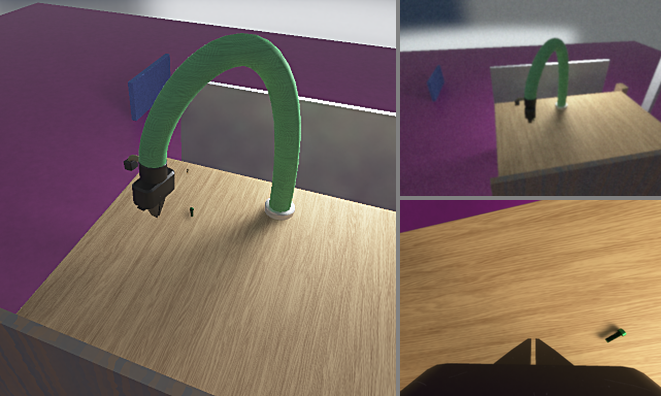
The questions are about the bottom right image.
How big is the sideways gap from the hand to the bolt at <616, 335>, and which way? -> 14.3 centimetres to the right
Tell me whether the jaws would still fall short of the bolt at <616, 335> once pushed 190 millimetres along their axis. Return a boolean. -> False
